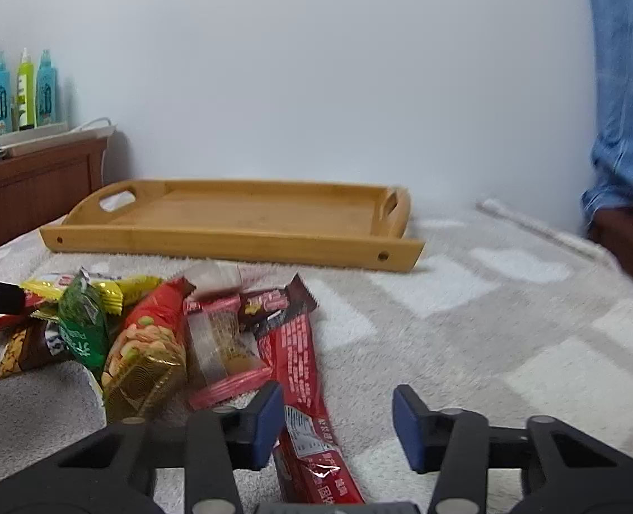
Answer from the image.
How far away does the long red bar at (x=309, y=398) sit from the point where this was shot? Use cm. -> 18.9cm
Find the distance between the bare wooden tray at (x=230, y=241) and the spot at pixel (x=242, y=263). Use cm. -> 2.1cm
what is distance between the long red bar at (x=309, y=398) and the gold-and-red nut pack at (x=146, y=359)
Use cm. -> 7.7cm
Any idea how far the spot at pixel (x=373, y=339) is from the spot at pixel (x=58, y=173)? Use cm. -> 65.9cm
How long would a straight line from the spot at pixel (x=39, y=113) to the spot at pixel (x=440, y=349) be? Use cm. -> 91.4cm
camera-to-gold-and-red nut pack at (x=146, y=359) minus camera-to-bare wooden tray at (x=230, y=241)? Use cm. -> -17.3cm
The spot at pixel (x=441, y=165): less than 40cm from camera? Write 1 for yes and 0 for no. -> 0
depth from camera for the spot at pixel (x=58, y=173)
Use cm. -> 63.2cm
